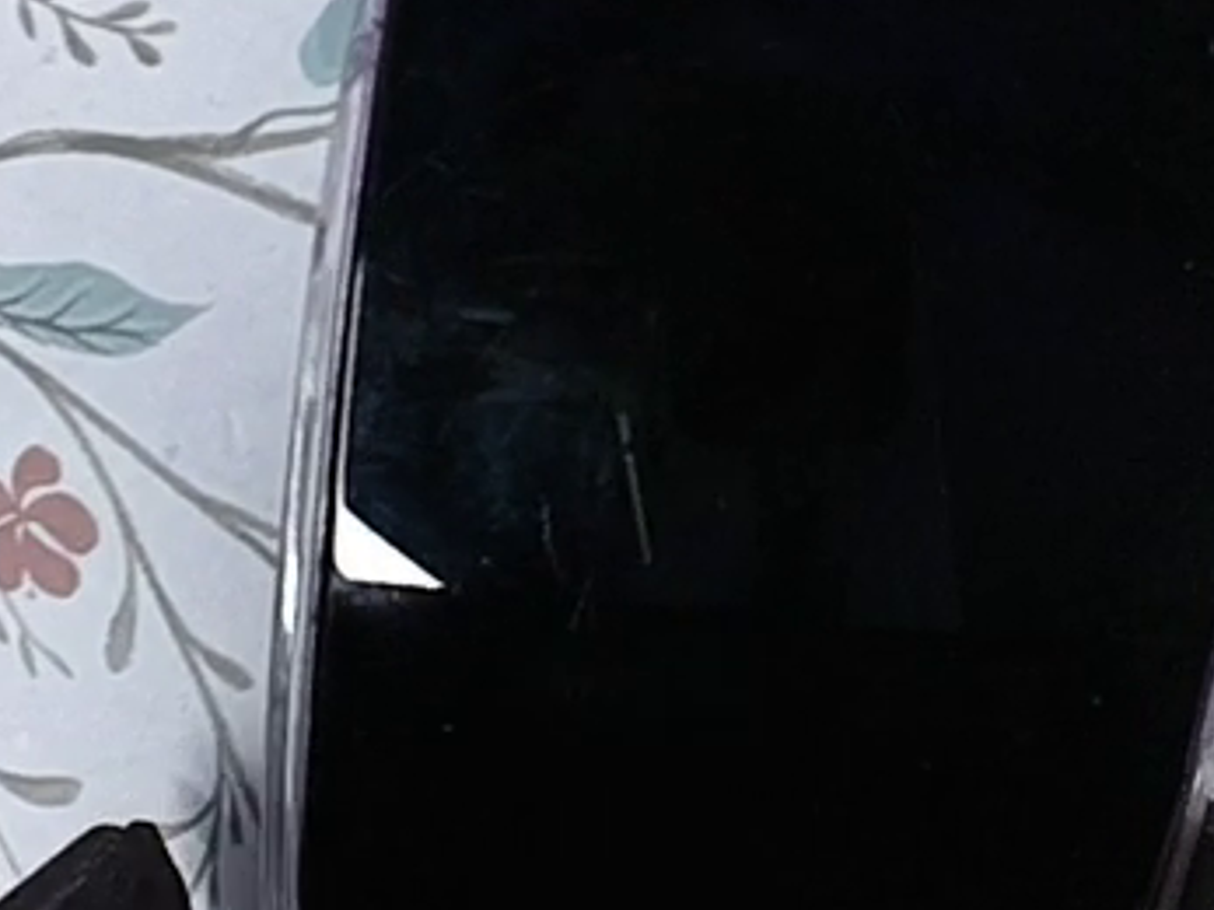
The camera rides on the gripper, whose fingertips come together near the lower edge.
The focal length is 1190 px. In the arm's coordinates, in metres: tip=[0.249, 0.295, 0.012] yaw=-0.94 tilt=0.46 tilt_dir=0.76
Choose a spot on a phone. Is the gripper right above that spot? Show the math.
Phone: at (802, 299)
Going straight down, the gripper lands at: (659, 900)
Error right in the image ≈ 0.012 m
Error up in the image ≈ 0.051 m
Image right, in the arm's axes = (cos(yaw), sin(yaw)) = (cos(-0.94), sin(-0.94)) = (0.590, -0.808)
Image up, in the arm's axes = (-sin(yaw), cos(yaw)) = (0.808, 0.590)
Move = error right · image right + error up · image up = 0.012 · (0.590, -0.808) + 0.051 · (0.808, 0.590) = (0.048, 0.020) m
Goal = tip + move = (0.249, 0.295) + (0.048, 0.020) = (0.297, 0.315) m
Length of the move = √(0.048² + 0.020²) = 0.052 m
Lined up (within 0.02 m)? 0.052 ≥ 0.02, so no
